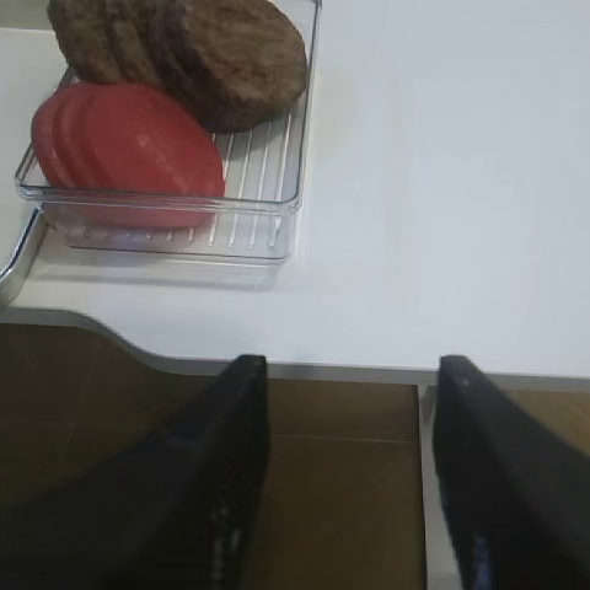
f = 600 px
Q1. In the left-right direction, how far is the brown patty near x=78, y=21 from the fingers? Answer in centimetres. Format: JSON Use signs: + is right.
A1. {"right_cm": -15.0}

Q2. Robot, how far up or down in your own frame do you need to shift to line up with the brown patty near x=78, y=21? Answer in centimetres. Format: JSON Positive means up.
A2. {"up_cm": 7.6}

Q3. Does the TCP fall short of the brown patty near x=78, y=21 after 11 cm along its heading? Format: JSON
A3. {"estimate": true}

